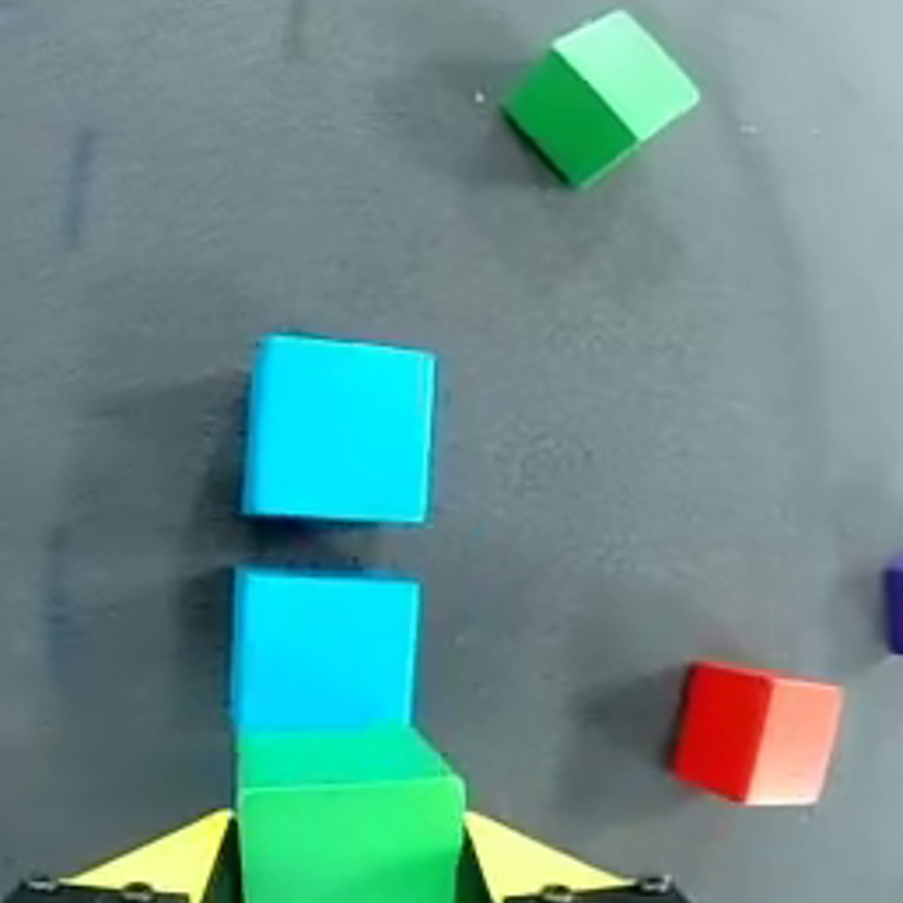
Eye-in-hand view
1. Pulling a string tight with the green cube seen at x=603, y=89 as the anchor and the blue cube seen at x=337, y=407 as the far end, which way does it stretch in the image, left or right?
left
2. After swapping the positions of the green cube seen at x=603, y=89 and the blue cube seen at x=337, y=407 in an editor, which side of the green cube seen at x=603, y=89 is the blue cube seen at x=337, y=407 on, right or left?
right
